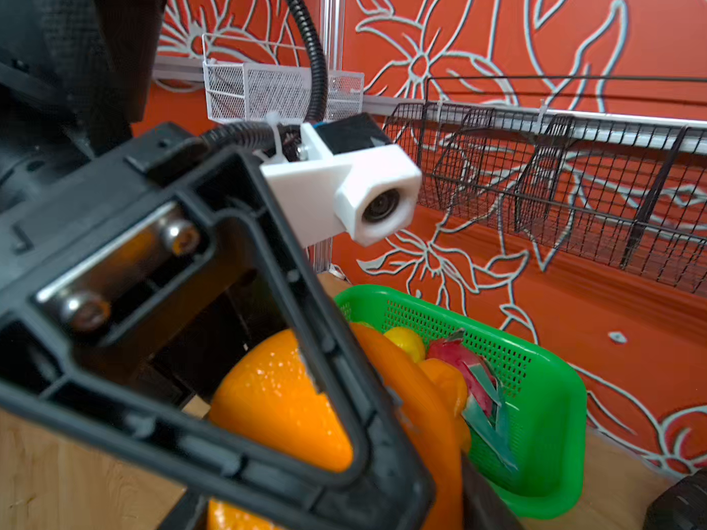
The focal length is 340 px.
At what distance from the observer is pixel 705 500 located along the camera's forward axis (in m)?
0.366

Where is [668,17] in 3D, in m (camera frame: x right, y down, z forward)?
(0.346, -0.254, 0.394)

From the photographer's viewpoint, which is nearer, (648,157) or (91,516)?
(91,516)

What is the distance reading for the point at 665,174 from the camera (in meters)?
0.402

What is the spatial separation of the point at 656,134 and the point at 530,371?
32.0 cm

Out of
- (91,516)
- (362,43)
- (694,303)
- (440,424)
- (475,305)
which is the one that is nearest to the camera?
(440,424)

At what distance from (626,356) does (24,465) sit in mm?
797

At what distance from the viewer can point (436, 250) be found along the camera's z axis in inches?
26.85

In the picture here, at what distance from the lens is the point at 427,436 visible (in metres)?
0.079

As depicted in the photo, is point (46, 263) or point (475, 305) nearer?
point (46, 263)

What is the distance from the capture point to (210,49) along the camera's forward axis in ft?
1.901

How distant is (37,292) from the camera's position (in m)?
0.057

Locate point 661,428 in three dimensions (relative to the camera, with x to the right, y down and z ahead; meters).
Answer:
(0.423, 0.212, 0.488)

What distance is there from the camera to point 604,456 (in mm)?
483

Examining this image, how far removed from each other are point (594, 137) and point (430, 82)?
280 millimetres

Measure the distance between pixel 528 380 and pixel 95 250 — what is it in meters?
0.579

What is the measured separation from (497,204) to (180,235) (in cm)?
57.8

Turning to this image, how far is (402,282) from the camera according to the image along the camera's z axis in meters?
0.762

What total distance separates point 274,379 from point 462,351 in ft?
1.548

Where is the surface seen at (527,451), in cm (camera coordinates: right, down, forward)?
(23.1, 23.5, 46.6)

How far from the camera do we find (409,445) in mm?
63

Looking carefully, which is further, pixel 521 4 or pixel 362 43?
pixel 362 43

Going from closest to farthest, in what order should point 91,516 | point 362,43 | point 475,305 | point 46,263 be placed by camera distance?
point 46,263 < point 91,516 < point 475,305 < point 362,43
